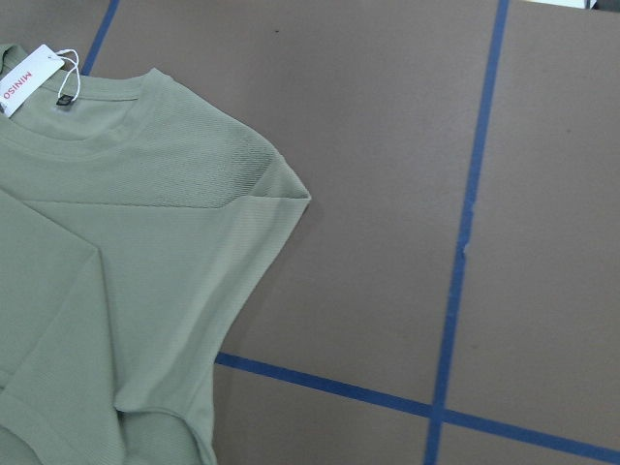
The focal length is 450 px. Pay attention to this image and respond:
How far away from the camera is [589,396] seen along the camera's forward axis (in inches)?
12.69

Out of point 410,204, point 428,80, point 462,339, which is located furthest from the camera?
point 428,80

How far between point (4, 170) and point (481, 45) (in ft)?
1.433

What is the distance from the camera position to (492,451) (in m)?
0.316

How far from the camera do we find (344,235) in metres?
0.362

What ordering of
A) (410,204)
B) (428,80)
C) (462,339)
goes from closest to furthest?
(462,339) < (410,204) < (428,80)

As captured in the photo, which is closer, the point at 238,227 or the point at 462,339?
the point at 462,339

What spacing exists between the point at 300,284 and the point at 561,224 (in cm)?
21.2

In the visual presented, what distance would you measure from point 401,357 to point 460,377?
4.5cm

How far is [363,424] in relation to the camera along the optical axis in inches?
12.79

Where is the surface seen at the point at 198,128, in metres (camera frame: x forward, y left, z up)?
(0.393, 0.099, 0.090)

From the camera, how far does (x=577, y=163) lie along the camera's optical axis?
368 millimetres

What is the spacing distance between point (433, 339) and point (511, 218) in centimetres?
11.6

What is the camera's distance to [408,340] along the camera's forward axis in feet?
1.111

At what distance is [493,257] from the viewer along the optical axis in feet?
1.154

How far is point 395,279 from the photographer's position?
13.83 inches

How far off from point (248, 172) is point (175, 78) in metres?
0.117

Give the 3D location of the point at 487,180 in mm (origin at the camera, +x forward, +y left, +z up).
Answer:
(368, -145, 41)

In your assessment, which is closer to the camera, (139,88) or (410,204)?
(410,204)

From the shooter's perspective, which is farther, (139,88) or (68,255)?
(139,88)

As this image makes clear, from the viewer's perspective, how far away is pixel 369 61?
1.321 feet

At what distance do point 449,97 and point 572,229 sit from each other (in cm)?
14.8

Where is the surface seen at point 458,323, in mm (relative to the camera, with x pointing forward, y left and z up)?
(340, -112, -70)
